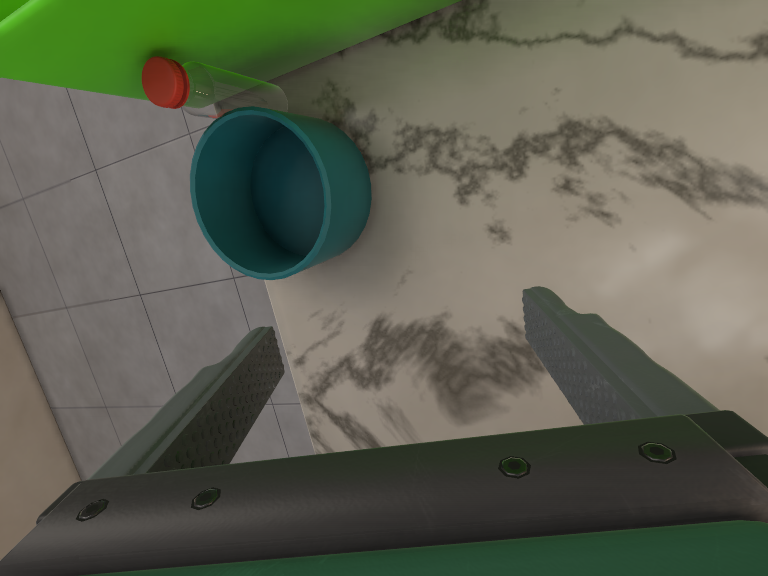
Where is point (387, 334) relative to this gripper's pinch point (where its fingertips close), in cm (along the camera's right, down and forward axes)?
(-0.4, 1.3, 10.5)

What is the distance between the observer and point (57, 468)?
2.14m

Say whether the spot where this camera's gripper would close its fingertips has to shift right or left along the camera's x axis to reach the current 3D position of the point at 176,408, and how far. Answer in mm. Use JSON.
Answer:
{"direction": "left", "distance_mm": 69}

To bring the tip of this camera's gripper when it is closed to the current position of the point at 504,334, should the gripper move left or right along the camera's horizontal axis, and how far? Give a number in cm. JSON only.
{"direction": "right", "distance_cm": 7.0}

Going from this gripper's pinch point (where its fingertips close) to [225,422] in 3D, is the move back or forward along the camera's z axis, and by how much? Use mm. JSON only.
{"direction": "back", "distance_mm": 50}

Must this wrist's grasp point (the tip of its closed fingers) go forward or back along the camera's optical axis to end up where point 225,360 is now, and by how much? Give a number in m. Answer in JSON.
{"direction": "back", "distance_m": 0.031}

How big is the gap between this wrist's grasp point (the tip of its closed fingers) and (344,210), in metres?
0.09

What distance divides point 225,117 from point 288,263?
0.303ft

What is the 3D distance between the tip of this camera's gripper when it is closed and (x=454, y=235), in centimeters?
9.4

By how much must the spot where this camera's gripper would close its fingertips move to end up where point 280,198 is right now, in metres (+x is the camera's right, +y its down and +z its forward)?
(-0.078, -0.082, 0.102)

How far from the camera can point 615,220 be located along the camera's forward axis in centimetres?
22.0

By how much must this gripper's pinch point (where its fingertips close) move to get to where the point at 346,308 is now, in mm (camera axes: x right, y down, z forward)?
(-33, -5, 112)

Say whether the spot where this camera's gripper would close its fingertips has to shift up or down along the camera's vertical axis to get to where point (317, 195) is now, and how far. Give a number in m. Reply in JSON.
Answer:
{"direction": "up", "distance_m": 0.082}

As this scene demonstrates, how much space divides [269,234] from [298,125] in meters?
0.10

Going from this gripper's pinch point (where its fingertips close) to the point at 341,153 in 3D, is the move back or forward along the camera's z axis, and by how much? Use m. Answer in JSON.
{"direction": "forward", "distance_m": 0.051}

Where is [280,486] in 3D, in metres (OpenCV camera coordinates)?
(-0.017, 0.033, 0.068)

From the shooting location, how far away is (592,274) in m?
0.23

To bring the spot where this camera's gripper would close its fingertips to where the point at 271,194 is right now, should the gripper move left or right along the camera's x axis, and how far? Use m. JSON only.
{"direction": "left", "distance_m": 0.085}

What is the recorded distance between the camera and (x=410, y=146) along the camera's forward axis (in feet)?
0.81

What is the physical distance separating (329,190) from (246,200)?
0.335 feet
